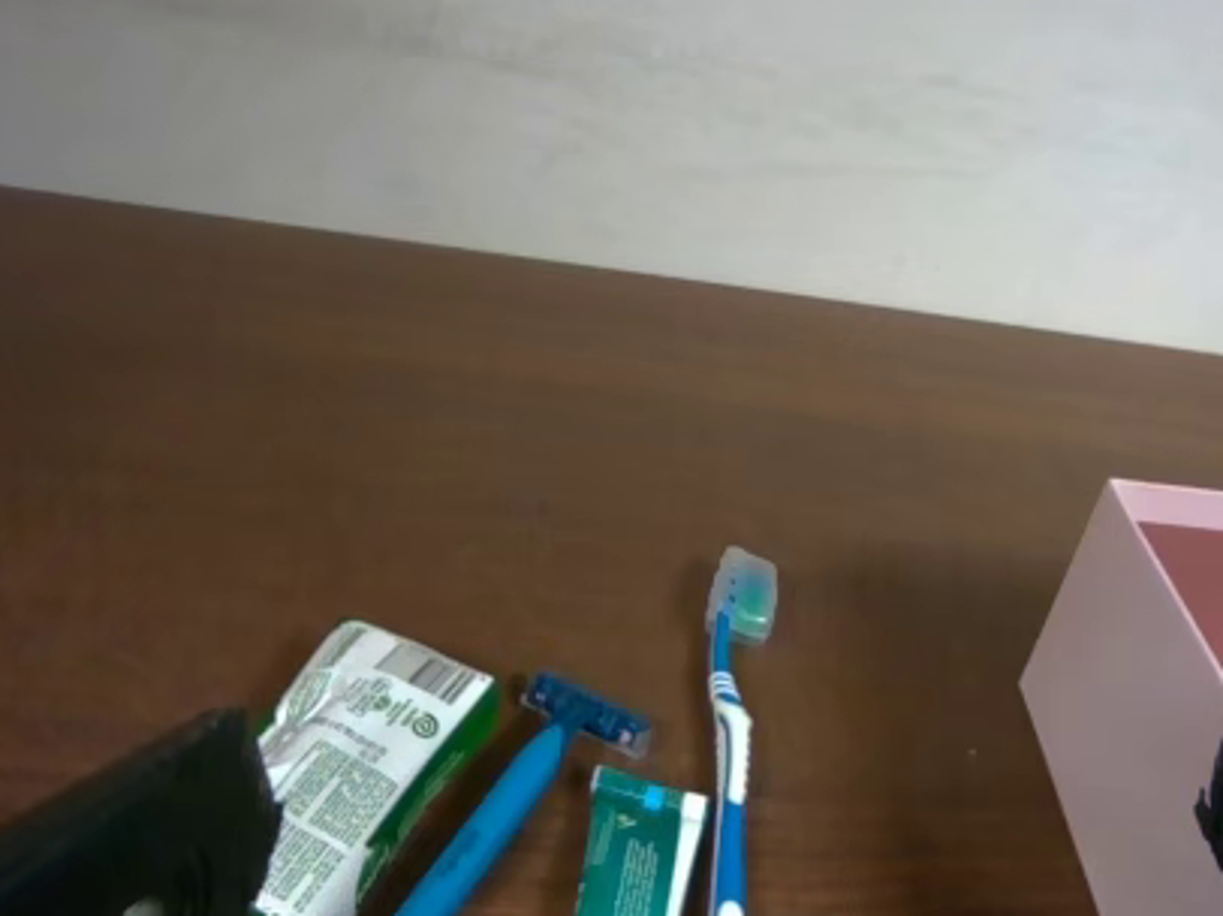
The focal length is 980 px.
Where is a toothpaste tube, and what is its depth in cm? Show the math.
Location: (649, 818)
Edge pixels: (588, 857), (689, 871)
Size in the image = sqrt((689 - 588)**2 + (871 - 857)**2) = 102 px
Actual size ~ 2.7 cm
Distance = focal length * actual size / size in the image = 980 * 2.7 / 102 = 25.9 cm
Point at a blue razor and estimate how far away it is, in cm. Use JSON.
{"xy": [582, 712], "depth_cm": 29.9}
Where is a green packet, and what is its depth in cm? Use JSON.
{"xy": [390, 709], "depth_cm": 26.2}
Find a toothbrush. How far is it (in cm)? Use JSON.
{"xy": [742, 592], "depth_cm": 35.6}
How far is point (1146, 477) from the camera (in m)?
0.507
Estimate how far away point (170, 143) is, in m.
0.579
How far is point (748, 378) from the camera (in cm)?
52.7
